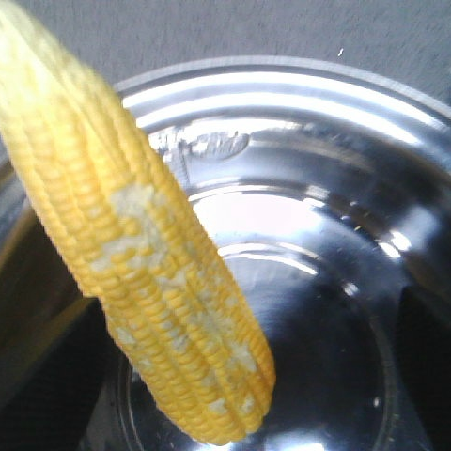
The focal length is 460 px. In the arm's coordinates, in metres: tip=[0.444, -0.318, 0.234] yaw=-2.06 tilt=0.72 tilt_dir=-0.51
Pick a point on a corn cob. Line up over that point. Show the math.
Corn cob: at (114, 210)
Where the gripper would land: (243, 336)
Offset right in the picture ≈ -0.037 m
Offset up in the picture ≈ 0.027 m
Picture right, in the arm's axes = (cos(yaw), sin(yaw)) = (cos(-2.06), sin(-2.06)) = (-0.470, -0.883)
Picture up, in the arm's axes = (-sin(yaw), cos(yaw)) = (0.883, -0.470)
Move = offset right × picture right + offset up × picture up = -0.037 × (-0.470, -0.883) + 0.027 × (0.883, -0.470) = (0.041, 0.020) m
Goal = tip + move = (0.444, -0.318) + (0.041, 0.020) = (0.485, -0.298) m
Distance to move = √(0.041² + 0.020²) = 0.046 m
Already lined up (within 0.02 m)? 0.046 ≥ 0.02, so no
